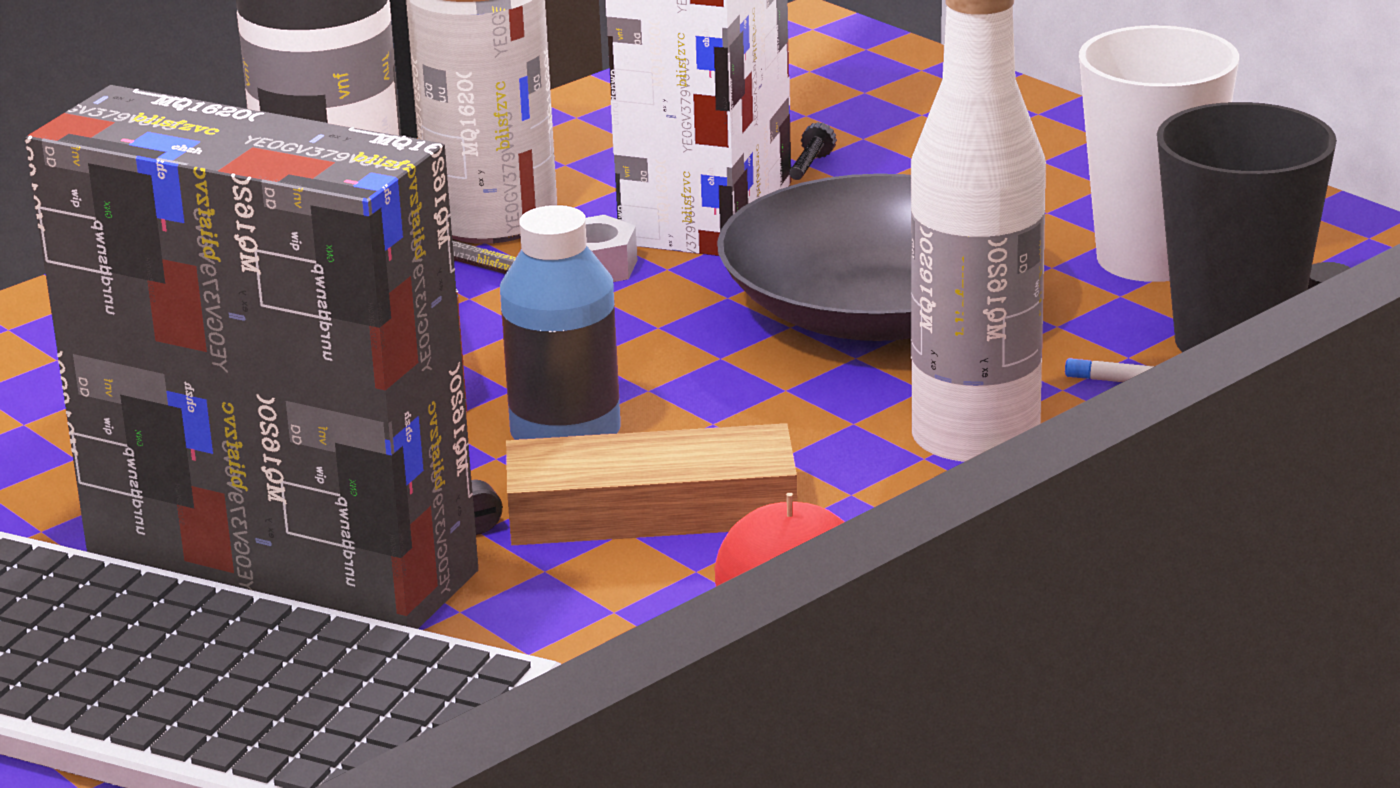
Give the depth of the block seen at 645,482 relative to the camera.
about 1.4 metres
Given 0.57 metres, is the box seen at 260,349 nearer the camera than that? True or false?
false
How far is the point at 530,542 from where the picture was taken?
about 1.4 metres
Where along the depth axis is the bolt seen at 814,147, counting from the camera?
about 1.7 metres
